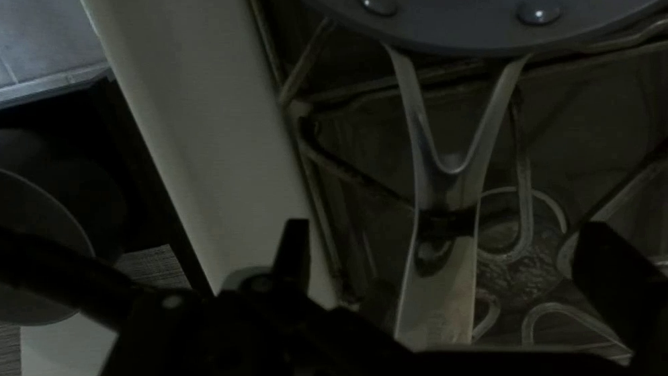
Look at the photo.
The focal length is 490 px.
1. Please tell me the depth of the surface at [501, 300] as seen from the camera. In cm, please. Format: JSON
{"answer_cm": 29.5}
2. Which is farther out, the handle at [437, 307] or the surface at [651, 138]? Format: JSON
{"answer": "surface at [651, 138]"}
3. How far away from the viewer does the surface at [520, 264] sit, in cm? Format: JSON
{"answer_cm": 28.2}
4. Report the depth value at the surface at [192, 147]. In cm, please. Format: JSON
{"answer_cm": 26.3}
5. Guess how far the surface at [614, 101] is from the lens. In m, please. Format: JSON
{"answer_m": 0.255}
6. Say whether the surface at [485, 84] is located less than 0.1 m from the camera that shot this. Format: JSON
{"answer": false}
